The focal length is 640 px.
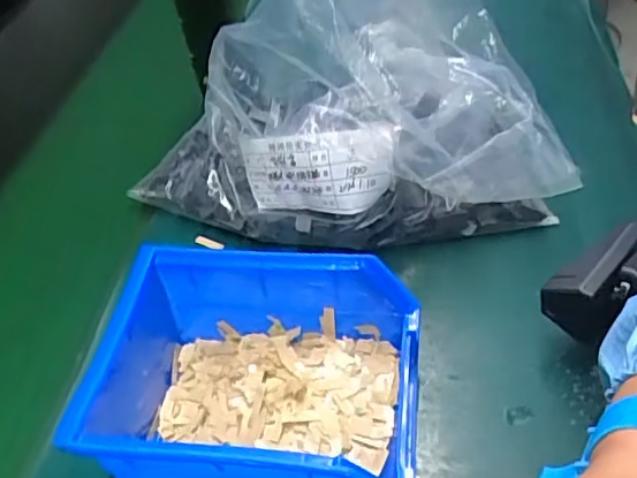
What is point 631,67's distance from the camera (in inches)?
70.67

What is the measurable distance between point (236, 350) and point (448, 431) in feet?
0.389

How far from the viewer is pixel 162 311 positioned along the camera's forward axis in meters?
0.364

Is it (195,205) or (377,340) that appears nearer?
(377,340)

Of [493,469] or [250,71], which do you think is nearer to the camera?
[493,469]

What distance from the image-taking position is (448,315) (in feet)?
1.228

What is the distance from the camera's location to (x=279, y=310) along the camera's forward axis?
337 millimetres

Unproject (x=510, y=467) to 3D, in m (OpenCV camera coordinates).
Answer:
(0.091, 0.108, 0.305)

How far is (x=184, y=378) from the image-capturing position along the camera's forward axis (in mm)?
352

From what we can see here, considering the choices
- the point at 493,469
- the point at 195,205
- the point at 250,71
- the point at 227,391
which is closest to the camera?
the point at 493,469

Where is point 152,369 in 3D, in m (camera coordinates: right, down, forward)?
(-0.088, 0.069, 0.355)

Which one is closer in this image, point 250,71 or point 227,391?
point 227,391

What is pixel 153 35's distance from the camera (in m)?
0.519

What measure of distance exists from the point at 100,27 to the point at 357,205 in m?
0.840

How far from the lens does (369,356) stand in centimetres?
33.6

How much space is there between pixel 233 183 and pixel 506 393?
0.218m

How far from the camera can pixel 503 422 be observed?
12.70 inches

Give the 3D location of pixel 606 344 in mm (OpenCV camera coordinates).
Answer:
(129, 48, 283)

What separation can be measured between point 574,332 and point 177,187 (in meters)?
0.274

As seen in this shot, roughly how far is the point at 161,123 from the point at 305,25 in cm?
28.2

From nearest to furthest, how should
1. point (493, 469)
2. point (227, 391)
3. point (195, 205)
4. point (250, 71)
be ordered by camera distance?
point (493, 469), point (227, 391), point (250, 71), point (195, 205)

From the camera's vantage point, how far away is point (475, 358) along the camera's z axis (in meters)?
0.354

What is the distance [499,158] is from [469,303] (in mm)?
88
